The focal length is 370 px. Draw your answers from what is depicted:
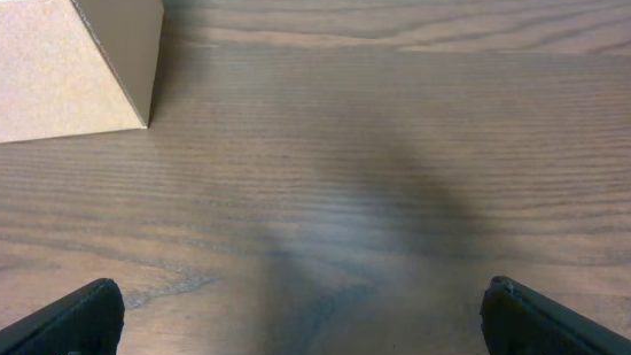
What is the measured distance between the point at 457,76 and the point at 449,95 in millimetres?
22

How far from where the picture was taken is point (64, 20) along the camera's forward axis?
170 mm

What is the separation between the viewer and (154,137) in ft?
0.786

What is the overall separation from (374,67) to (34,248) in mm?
245

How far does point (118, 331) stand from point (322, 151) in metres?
0.161

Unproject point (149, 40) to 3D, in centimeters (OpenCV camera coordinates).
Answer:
(-12.1, -9.9, 26.2)

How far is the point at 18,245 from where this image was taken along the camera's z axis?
0.199 meters

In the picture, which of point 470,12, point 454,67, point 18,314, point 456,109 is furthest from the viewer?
point 470,12

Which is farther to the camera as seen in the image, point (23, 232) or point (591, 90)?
point (591, 90)

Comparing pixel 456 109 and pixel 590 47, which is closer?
pixel 456 109

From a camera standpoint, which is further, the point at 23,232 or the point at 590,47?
the point at 590,47

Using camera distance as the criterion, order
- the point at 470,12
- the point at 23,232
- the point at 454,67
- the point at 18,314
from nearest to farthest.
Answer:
the point at 18,314, the point at 23,232, the point at 454,67, the point at 470,12

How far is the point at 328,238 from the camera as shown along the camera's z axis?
20.5 cm

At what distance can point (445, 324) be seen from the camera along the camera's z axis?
0.183 m

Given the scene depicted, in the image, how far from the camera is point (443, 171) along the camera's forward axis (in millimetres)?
228

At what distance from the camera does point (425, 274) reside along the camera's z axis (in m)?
0.195

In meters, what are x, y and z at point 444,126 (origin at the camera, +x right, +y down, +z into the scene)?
(0.084, -0.033, 0.246)

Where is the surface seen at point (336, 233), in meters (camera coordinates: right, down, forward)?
(0.011, 0.031, 0.206)

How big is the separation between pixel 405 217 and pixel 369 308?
5.5cm

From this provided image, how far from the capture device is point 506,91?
0.263m

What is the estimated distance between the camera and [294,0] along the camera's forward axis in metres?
0.319

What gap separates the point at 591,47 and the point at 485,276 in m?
0.214

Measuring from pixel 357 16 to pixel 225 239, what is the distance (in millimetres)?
213
